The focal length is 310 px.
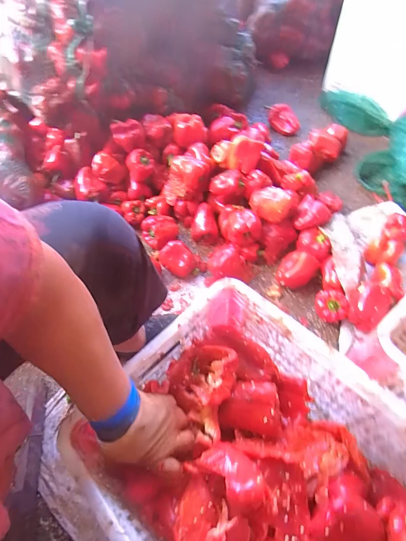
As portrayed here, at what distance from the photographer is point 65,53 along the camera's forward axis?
0.793 m

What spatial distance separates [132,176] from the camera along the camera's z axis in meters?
0.941

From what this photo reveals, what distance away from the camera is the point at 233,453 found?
44.8 cm

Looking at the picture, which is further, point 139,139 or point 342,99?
point 342,99

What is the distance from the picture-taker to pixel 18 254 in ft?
0.770

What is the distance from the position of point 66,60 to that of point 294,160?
71.3 cm

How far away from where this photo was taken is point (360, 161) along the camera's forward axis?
105.0 centimetres

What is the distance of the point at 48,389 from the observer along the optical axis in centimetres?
70.9

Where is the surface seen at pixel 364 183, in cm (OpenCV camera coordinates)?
(54.0, -29.2, 104.5)

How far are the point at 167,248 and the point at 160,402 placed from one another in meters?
0.472

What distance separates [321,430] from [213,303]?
11.08 inches

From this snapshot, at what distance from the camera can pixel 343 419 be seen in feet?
1.772

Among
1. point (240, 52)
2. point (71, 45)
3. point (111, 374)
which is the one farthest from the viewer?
point (240, 52)

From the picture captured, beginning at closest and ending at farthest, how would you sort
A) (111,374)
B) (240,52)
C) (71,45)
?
(111,374) → (71,45) → (240,52)

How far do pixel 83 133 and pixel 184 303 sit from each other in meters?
0.587

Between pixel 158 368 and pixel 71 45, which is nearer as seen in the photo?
pixel 158 368

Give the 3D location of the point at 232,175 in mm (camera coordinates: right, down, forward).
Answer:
(81, -264, 869)

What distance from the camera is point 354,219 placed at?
3.148ft

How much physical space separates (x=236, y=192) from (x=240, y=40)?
0.818m

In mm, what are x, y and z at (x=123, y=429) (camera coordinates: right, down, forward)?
(-104, 208, 406)

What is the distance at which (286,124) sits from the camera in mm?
1208

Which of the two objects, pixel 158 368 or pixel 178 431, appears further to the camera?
pixel 158 368

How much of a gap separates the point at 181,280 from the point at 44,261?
608 mm
